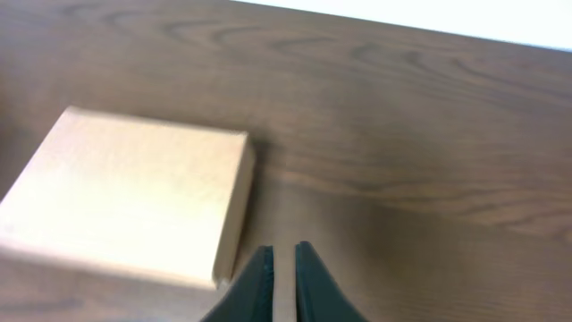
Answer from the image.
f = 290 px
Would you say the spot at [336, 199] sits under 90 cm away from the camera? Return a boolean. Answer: True
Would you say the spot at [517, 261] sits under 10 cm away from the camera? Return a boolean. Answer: False
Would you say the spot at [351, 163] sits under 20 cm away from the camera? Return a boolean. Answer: False
